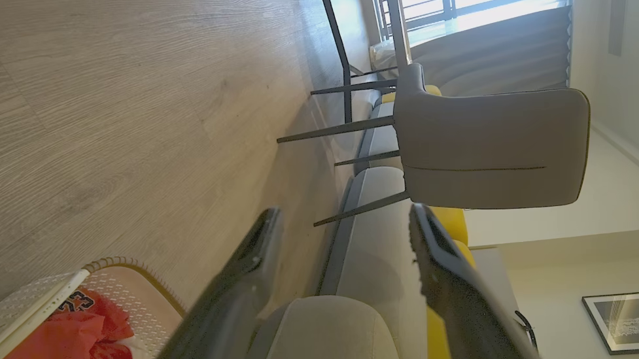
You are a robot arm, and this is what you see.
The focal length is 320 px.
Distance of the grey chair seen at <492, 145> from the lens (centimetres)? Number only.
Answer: 90.2
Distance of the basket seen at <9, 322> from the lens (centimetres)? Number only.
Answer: 29.8
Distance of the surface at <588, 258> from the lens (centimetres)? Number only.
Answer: 226.7
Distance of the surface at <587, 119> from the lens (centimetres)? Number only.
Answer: 76.2
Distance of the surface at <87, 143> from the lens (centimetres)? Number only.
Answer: 53.5
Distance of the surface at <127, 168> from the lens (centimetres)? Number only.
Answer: 59.3
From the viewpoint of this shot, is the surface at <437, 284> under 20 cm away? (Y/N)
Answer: Y
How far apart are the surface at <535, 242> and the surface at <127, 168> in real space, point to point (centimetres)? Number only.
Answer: 265.8
